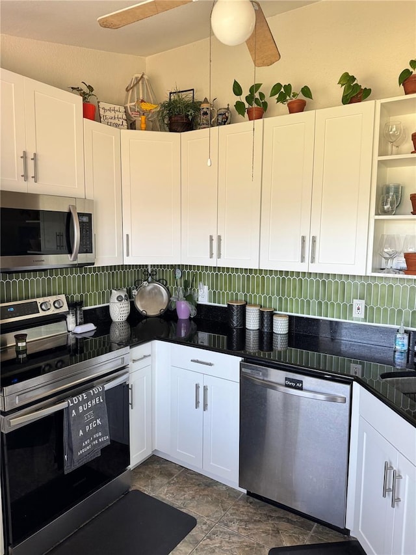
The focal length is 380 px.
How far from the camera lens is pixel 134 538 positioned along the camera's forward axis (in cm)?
207

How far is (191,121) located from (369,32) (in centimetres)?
125

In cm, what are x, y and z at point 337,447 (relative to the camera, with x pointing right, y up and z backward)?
(67, -88, -198)

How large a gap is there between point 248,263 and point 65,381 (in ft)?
4.34

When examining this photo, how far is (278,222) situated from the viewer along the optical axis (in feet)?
7.92

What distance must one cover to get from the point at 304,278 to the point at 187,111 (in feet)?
4.84

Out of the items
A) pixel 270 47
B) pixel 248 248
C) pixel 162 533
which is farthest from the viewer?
pixel 248 248

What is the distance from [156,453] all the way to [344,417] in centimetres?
146

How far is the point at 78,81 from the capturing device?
2707 millimetres

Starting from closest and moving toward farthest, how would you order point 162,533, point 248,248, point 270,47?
point 270,47, point 162,533, point 248,248

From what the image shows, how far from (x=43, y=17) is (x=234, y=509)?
308cm

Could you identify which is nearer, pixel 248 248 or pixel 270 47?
pixel 270 47

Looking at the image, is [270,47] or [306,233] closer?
[270,47]

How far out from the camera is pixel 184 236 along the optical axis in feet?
9.24

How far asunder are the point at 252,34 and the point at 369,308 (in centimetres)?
170

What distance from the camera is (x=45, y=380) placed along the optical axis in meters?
1.86

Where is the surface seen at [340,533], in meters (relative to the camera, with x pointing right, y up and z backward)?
(0.72, -1.39, -2.09)

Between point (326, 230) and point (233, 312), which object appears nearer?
point (326, 230)

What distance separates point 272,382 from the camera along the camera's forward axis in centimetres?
215

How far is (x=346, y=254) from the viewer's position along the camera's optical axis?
2209mm

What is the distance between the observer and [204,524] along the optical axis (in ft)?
7.10

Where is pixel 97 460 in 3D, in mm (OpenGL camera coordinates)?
(-623, -1037, -2170)

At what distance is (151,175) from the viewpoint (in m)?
2.75
